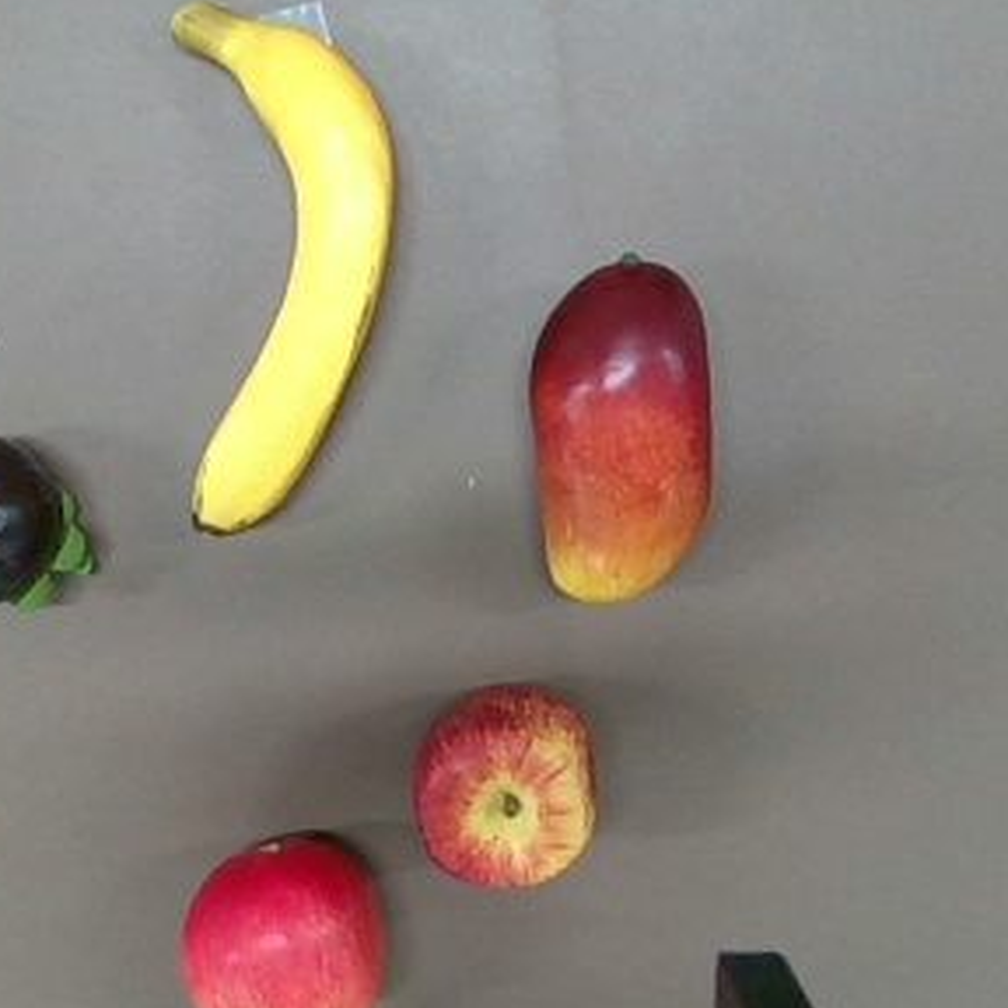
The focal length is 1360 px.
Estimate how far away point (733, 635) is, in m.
0.523
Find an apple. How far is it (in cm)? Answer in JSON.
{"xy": [505, 785], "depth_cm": 47.4}
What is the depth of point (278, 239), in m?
0.506
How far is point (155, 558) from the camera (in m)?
0.529
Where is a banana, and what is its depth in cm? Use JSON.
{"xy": [306, 274], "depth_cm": 47.5}
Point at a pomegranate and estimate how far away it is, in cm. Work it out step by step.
Pixel: (285, 950)
Endpoints: (180, 948), (386, 948)
Span in pixels = 386 - 180 = 206 px
Real span ≈ 7.7 cm
Depth = focal length * real span / span in pixels = 1360 * 7.7 / 206 = 50.8 cm
